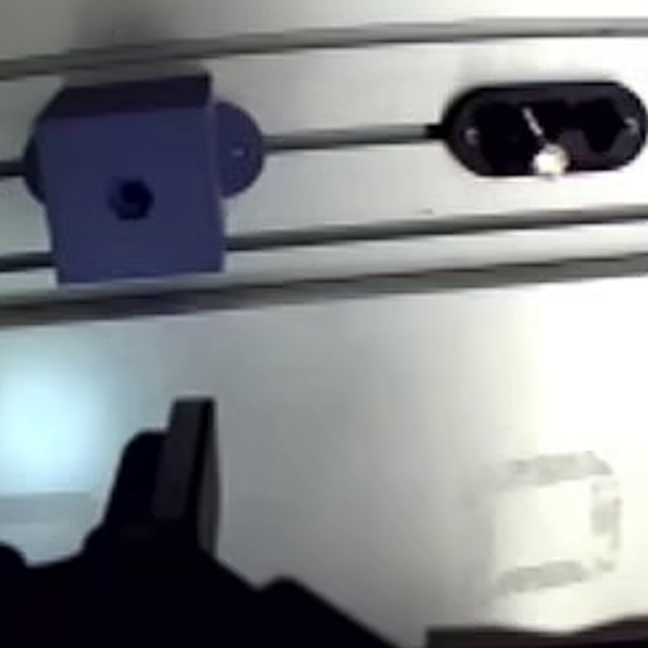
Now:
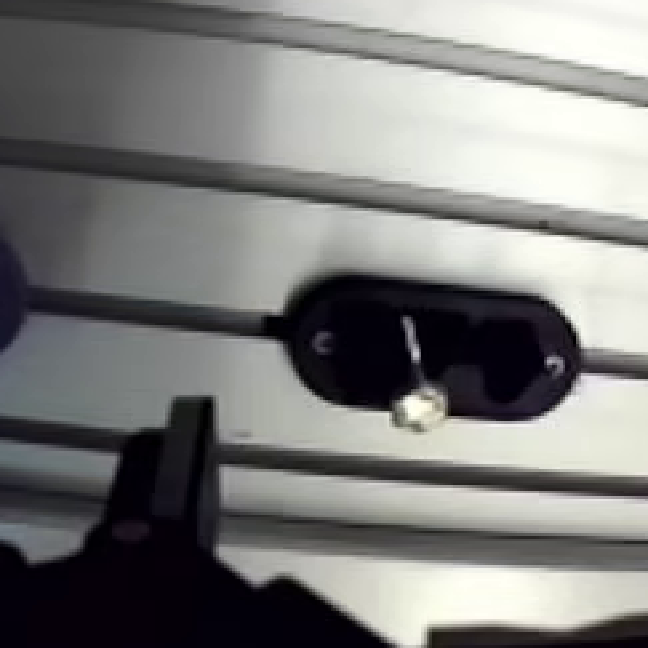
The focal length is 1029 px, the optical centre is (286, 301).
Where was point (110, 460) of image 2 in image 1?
[335, 249]
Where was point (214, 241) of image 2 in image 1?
[383, 81]
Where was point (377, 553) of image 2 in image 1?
[534, 282]
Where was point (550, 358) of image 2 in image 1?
[628, 119]
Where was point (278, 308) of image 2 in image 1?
[435, 118]
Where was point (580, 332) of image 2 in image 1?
[644, 100]
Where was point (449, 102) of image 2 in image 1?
out of view
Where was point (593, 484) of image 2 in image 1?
out of view
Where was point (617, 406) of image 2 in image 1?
out of view
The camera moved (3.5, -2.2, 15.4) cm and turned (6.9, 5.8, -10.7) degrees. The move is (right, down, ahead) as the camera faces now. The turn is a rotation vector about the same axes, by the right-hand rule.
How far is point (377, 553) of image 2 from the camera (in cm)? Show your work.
Same point in image 1: (534, 282)
Lens distortion: too large to triangulate
Estimated depth ≈ 37.3 cm
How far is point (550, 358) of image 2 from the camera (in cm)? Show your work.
Same point in image 1: (628, 119)
Lens distortion: too large to triangulate
Estimated depth ≈ 34.9 cm
